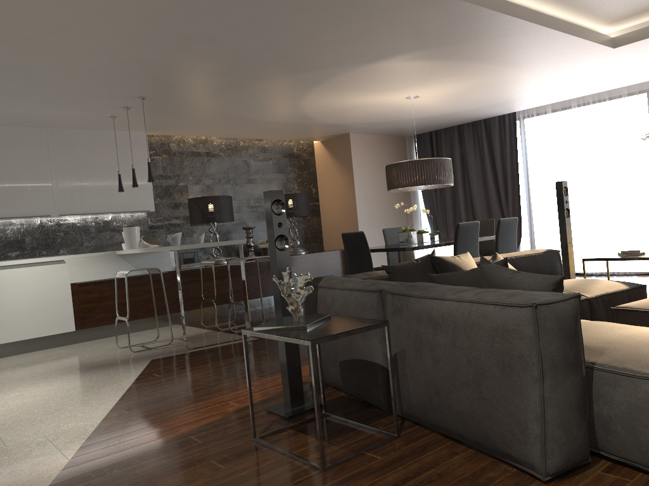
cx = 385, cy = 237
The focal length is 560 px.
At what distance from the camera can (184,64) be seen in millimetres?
4648

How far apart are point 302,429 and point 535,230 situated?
6.49 m

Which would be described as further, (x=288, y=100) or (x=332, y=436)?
(x=288, y=100)

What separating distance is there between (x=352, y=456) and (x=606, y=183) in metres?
6.60

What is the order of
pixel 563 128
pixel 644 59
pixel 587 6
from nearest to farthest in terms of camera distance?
1. pixel 587 6
2. pixel 644 59
3. pixel 563 128

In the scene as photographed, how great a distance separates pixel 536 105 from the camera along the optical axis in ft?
25.8

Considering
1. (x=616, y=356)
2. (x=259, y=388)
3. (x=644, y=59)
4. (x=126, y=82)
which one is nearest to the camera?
(x=616, y=356)

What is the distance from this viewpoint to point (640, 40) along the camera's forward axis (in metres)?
5.18

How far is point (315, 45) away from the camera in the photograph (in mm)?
4466

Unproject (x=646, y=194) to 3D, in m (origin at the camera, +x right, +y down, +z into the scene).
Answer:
(3.51, -0.58, 7.52)

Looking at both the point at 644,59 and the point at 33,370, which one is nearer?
the point at 33,370

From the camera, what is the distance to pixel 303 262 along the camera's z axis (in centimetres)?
833

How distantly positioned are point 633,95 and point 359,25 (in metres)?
4.93

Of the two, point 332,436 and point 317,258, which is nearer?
point 332,436

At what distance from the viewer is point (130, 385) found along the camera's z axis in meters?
4.14

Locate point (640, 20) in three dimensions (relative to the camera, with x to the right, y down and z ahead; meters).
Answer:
(2.37, -2.02, 5.18)

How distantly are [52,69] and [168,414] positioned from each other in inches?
118

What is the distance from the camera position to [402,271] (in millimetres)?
3868

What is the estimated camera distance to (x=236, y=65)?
4794mm

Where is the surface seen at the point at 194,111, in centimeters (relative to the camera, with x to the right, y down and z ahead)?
(-216, -144, 632)

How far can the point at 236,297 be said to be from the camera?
758 centimetres

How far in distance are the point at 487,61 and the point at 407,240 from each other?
7.01 feet

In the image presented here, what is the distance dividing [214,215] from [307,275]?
5.17 meters
